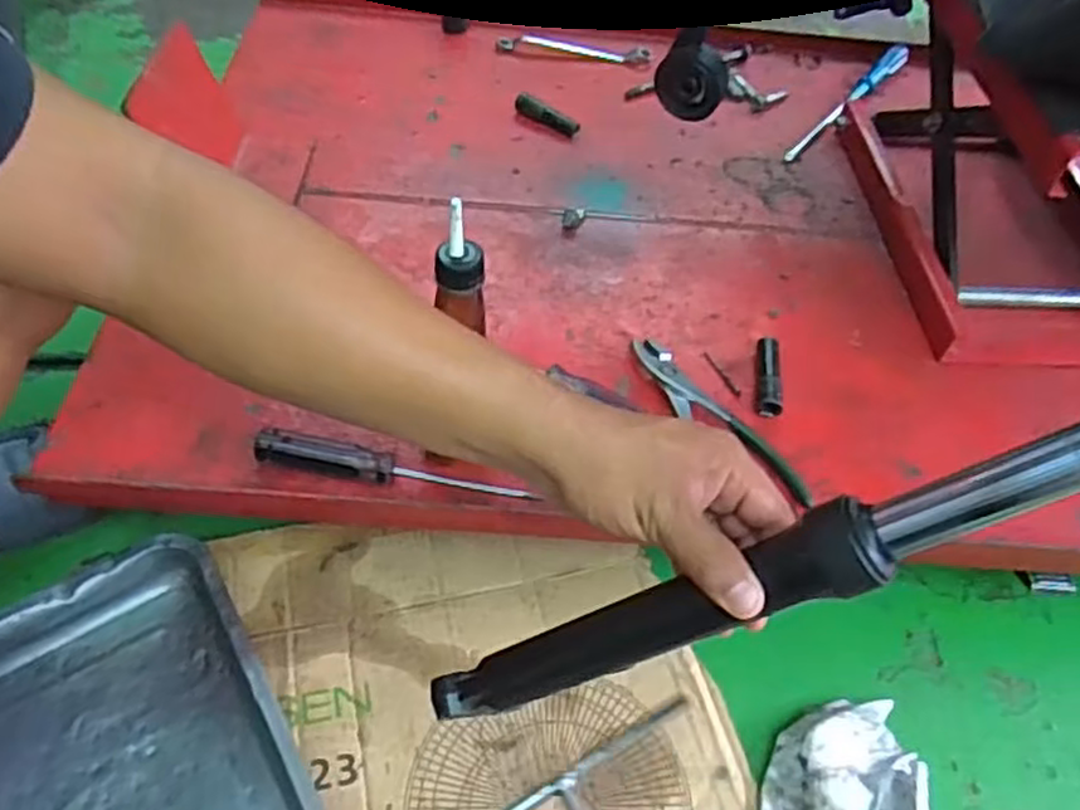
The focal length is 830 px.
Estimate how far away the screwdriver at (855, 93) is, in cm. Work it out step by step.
Edge pixels: (789, 164), (907, 46)
Real size across the view ≈ 20.0 cm
Apparent size = √((907 − 789)² + (164 − 46)²) = 167 px
Depth = focal length × real size / apparent size = 830 × 20.0 / 167 = 99.4 cm
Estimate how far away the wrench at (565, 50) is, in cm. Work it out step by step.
Edge pixels: (496, 41), (650, 57)
Real size across the view ≈ 19.1 cm
Apparent size = √((650 − 496)² + (57 − 41)²) = 155 px
Depth = focal length × real size / apparent size = 830 × 19.1 / 155 = 102.3 cm
